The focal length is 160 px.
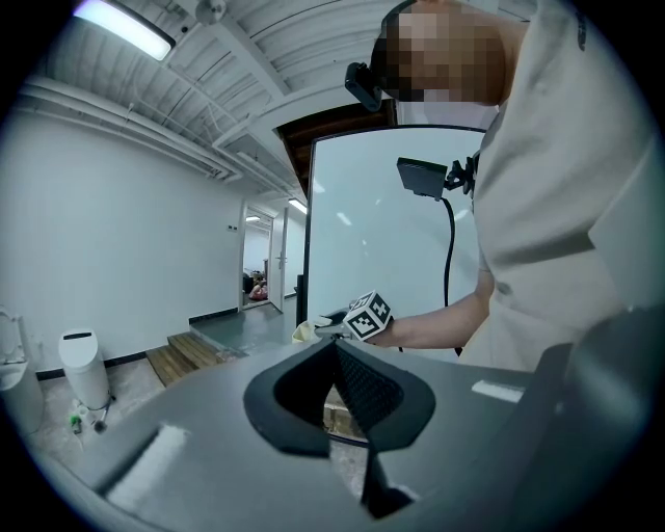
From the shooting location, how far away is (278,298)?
3014 millimetres

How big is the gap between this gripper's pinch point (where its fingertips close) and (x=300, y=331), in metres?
0.446

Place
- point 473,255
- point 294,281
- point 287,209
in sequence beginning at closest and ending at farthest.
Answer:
point 473,255, point 287,209, point 294,281

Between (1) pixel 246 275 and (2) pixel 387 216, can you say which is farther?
(1) pixel 246 275

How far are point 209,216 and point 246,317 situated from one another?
5.659 ft

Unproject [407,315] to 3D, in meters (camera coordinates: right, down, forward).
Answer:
(0.235, 0.155, 0.451)

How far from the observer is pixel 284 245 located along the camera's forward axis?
3038mm

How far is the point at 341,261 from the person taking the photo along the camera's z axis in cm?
52.5

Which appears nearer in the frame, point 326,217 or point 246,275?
point 326,217

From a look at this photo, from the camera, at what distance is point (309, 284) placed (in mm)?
561

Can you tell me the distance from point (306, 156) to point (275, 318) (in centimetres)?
245.0

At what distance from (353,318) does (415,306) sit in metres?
0.243

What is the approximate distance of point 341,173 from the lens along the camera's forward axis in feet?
1.756

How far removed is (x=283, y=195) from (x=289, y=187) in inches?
14.08

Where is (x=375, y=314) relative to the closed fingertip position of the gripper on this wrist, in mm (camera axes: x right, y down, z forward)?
(82, 49, 206)

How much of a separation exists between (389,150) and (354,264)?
44.3cm

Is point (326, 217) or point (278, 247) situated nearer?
point (326, 217)

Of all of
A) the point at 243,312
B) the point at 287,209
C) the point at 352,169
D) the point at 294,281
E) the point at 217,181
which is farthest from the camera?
the point at 294,281

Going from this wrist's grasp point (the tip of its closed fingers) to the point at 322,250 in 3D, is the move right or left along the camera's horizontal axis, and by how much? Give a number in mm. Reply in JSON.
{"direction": "left", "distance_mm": 43}

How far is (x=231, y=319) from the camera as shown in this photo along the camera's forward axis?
2157mm

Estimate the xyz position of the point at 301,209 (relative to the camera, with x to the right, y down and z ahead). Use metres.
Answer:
(-0.718, -1.320, 3.497)

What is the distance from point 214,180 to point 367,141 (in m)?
2.658

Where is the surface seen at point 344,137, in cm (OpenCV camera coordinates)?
(4.8, -52.7, 53.7)

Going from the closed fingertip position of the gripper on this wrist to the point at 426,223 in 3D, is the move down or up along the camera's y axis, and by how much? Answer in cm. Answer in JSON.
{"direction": "up", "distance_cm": 18.5}

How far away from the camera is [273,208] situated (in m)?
3.404

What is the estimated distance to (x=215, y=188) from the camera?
2029 mm

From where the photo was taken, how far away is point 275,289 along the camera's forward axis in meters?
3.083
